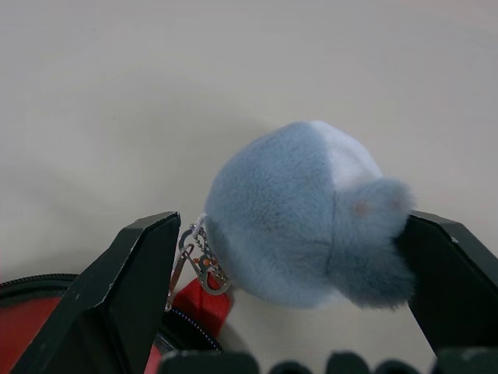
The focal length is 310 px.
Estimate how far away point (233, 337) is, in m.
0.14
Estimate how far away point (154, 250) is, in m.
0.08
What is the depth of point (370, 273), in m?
0.08
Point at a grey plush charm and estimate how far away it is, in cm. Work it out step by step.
Position in the image: (303, 213)
Opposite edges: (206, 214), (408, 214)
Size in the image = 408 - 206 = 202 px
Physical size ~ 6.2 cm
Depth = focal length * physical size / size in the image = 310 * 6.2 / 202 = 9.5 cm
